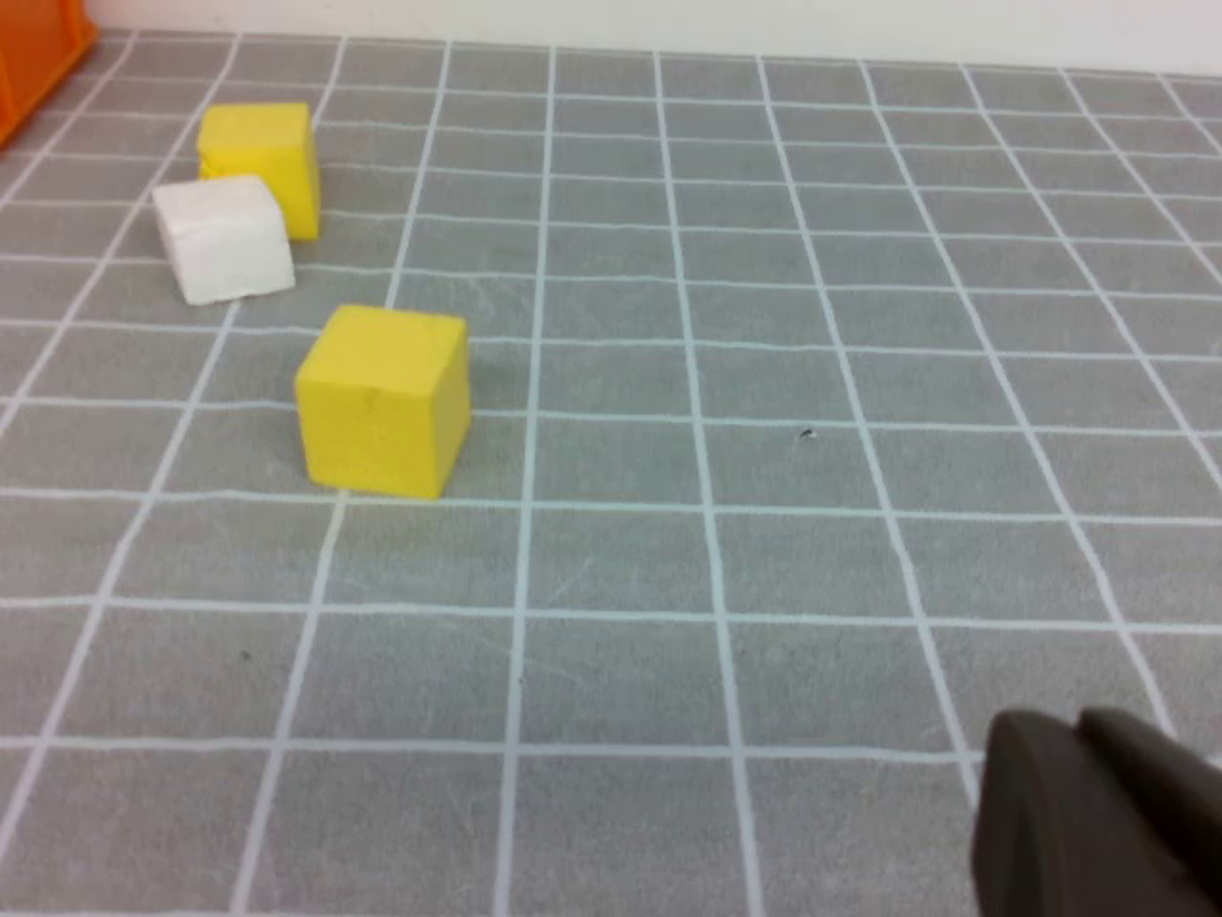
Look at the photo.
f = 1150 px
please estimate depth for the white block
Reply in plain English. 36.0 cm.
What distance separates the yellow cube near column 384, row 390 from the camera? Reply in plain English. Its depth is about 28.5 cm.
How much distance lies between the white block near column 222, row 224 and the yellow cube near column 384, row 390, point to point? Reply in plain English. Looks like 11.4 cm.
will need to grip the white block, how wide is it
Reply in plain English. Around 3.5 cm, I'd say.
